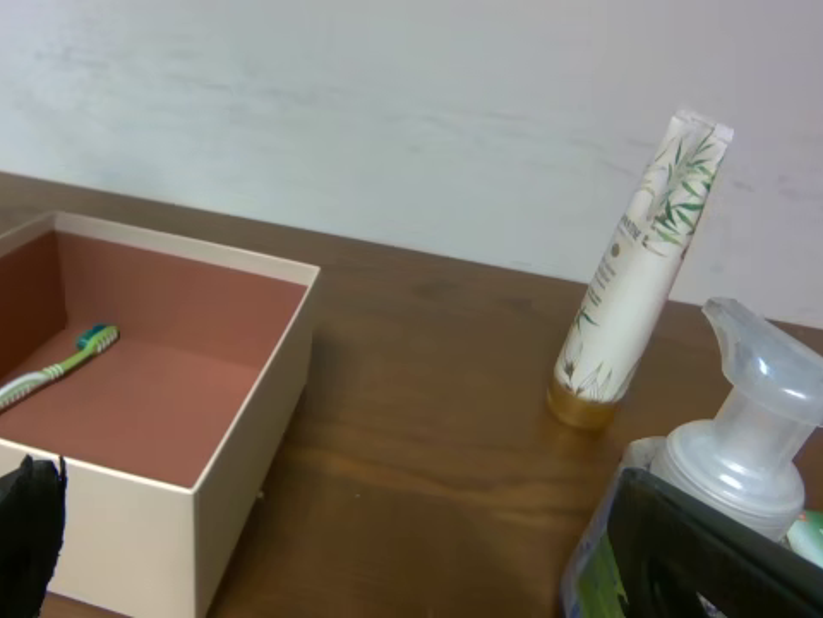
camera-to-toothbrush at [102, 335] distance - 392 millimetres.
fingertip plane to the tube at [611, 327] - 233 millimetres.
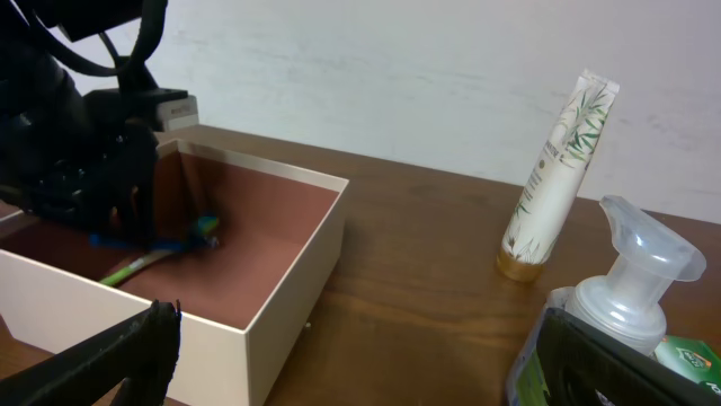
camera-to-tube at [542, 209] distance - 335 millimetres.
